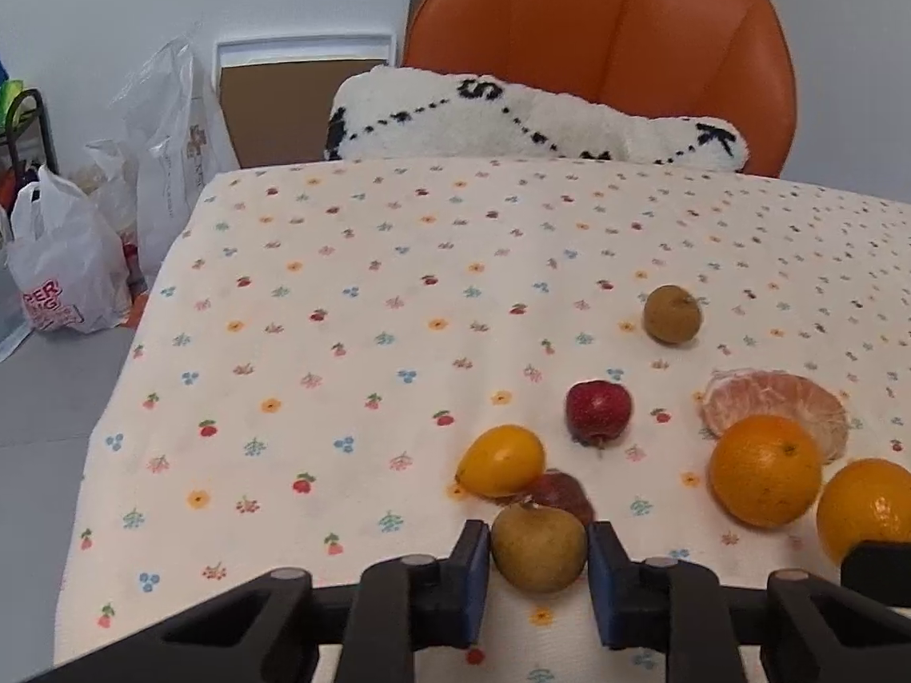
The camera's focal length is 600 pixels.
Is the dark red wrinkled fruit seen at [596, 406] under 5 centimetres wide? True or false? True
Looking through the camera, how would the dark red wrinkled fruit seen at [596, 406] have to move, left/right, up/down and forward/back, to end up at the olive-green fruit seen at [538, 544]? 2.0 centimetres to the left, then 3.4 centimetres down, then 6.3 centimetres back
